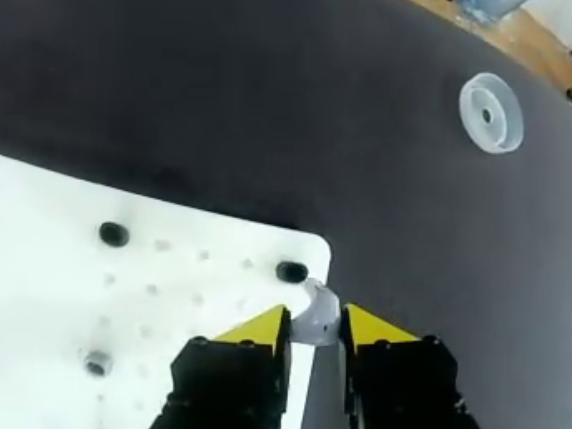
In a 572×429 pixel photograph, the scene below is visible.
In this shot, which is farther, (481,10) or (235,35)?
(481,10)

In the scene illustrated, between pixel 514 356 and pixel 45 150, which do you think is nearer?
pixel 45 150

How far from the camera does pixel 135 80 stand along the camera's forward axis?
0.515 feet

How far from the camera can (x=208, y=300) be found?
6.02 inches

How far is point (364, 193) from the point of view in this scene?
186 mm

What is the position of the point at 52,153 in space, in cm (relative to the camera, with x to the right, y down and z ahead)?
(-11.5, -2.6, 14.2)

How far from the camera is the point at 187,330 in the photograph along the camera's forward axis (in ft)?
0.49

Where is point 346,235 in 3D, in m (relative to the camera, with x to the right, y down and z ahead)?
(0.031, 0.011, 0.181)

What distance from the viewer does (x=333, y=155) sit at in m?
0.18

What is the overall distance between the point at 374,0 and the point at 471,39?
0.09 meters

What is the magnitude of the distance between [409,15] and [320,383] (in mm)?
246

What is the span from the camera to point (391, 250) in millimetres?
188

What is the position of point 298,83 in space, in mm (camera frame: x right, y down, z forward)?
(6, -70, 181)

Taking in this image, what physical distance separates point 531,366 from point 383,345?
0.713 ft

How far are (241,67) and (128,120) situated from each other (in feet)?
0.21

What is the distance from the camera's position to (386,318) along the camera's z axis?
18.3 centimetres

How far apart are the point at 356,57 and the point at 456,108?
8.1 cm

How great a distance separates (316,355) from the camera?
17.0cm

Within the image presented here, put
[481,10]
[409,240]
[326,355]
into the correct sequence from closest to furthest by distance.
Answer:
[326,355] < [409,240] < [481,10]

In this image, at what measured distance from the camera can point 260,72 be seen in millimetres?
176

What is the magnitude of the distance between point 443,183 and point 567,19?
213.2cm

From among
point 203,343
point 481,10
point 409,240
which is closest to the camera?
point 203,343

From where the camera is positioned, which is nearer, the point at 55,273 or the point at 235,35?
the point at 55,273
